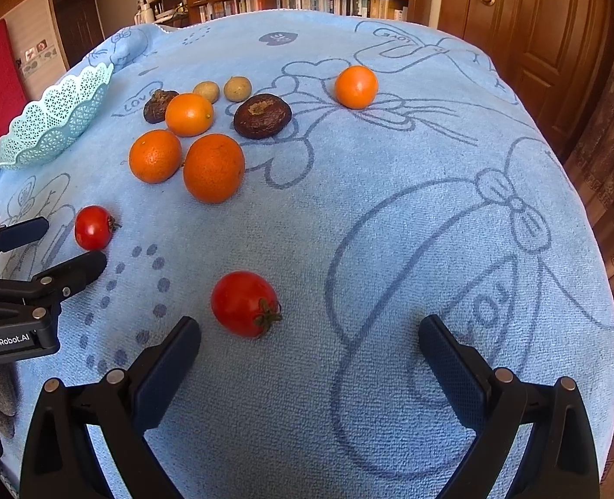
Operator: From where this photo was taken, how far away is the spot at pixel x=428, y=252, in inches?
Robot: Somewhere near 5.0 inches.
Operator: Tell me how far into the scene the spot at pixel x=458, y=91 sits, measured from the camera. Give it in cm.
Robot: I'd estimate 22.5 centimeters.
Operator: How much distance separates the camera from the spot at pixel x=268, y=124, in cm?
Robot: It's about 16.8 centimeters away.
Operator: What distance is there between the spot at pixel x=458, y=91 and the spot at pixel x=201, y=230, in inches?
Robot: I get 11.5 inches.
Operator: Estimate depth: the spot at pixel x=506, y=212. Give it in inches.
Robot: 5.5 inches, roughly.
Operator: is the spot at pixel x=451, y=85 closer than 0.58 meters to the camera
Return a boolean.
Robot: True
